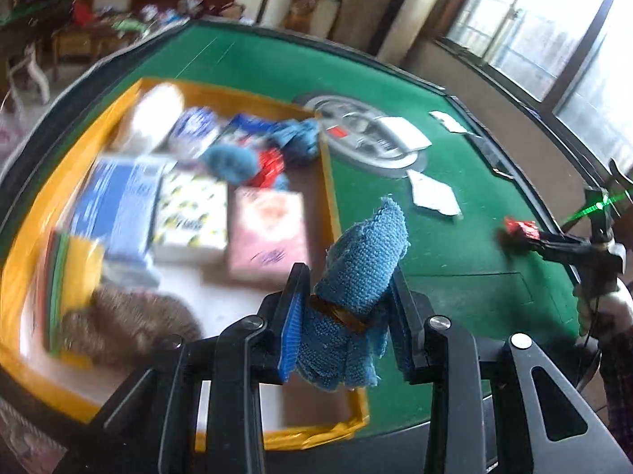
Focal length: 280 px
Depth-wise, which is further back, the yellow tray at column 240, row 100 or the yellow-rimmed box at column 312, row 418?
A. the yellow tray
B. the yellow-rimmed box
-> A
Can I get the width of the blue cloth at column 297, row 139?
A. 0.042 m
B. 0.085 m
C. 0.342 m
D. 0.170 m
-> A
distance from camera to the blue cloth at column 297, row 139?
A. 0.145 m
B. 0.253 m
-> B
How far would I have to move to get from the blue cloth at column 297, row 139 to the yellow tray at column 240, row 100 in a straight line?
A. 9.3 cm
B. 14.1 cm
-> A
